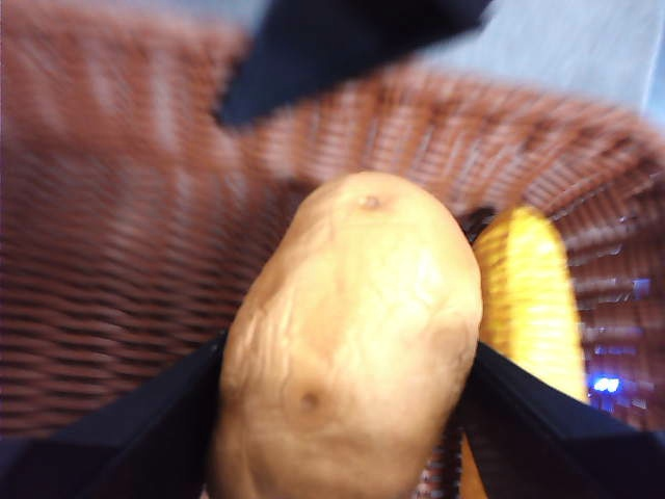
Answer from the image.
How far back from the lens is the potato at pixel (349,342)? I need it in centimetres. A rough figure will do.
8 cm.
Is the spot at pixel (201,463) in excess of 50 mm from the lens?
Yes.
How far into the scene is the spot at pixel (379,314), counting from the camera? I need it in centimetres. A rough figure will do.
9 cm.
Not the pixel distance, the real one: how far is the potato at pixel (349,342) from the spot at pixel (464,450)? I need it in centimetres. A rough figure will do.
14 cm.
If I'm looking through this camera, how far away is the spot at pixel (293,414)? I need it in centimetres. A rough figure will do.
8 cm.
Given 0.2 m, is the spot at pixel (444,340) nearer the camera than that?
Yes.
